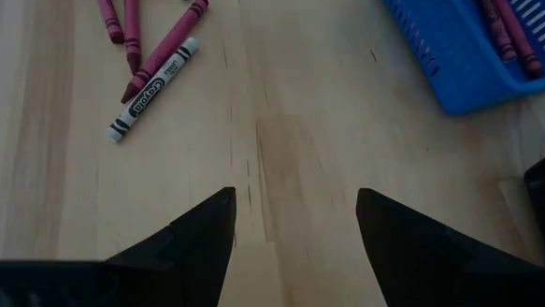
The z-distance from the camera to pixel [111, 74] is 0.191 meters.
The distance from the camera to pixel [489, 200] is 0.179 meters.
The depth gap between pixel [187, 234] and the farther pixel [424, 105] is 0.129 meters.
